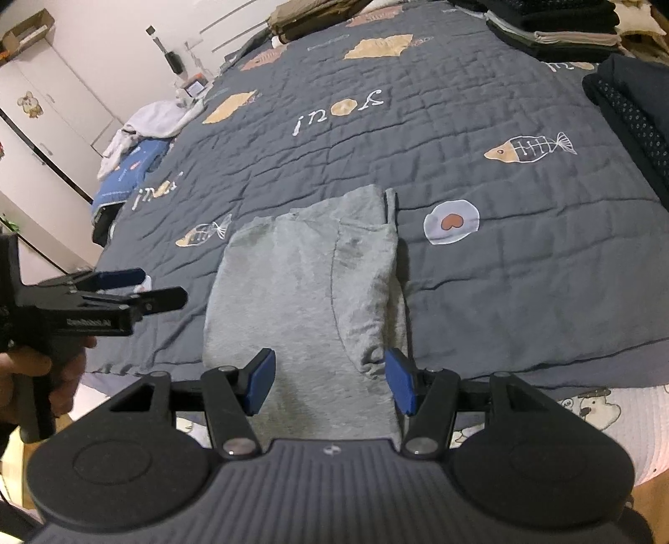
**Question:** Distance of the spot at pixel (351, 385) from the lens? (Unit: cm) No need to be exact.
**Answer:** 26 cm

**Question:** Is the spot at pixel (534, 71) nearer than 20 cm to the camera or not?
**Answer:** nope

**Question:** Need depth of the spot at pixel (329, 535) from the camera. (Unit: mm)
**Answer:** 34 mm

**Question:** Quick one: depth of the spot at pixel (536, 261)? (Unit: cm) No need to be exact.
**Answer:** 26 cm

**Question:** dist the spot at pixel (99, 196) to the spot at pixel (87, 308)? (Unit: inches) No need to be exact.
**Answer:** 49 in

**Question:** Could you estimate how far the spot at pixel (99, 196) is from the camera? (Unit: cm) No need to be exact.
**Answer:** 100 cm

